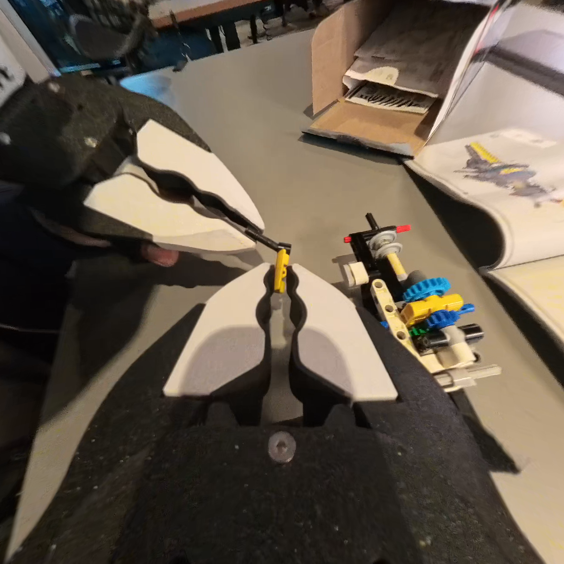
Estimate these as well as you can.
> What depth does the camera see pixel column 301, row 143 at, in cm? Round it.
Looks like 29 cm.
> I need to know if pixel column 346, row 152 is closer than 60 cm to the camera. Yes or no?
Yes
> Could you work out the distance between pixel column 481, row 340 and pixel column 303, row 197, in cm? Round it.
They're about 19 cm apart.
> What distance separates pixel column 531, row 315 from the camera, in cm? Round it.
It's roughly 16 cm from the lens.
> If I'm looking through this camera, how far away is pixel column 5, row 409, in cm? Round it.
I'd estimate 16 cm.
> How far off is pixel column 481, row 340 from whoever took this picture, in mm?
157 mm from the camera.
